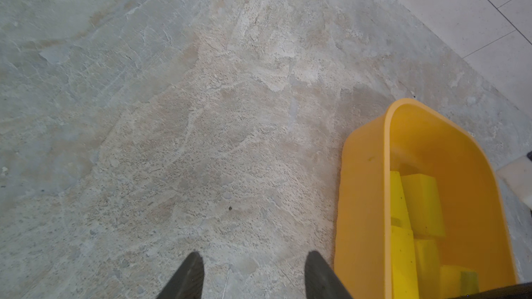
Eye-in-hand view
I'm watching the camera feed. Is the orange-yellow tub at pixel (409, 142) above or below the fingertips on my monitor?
Above.

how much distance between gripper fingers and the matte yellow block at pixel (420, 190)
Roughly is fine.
Approx. 22cm.

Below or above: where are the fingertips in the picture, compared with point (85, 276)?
Above.

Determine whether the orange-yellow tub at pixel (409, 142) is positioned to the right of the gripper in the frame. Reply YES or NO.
YES.

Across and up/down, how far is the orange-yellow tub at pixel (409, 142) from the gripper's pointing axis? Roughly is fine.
Right by 18cm, down by 5cm.

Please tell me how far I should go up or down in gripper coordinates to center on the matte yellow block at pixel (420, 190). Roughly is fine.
Down by 8cm.

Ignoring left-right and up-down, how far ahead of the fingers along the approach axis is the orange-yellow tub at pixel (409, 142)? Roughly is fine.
Approx. 17cm.

